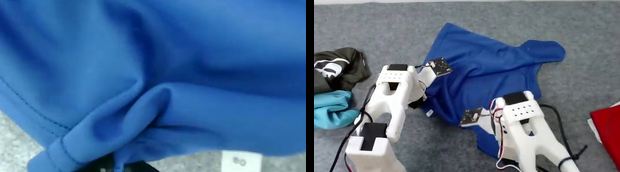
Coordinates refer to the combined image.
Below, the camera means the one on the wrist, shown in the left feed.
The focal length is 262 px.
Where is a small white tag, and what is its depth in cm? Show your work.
Pixel: (240, 165)
Edges: (221, 163), (261, 169)
Size in the image = √((261 - 221)² + (169 - 163)²) = 40 px
True size ≈ 1.9 cm
Depth = focal length × true size / size in the image = 262 × 1.9 / 40 = 12.4 cm
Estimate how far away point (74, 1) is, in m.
0.098
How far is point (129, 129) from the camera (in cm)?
10.7
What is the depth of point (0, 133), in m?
0.122
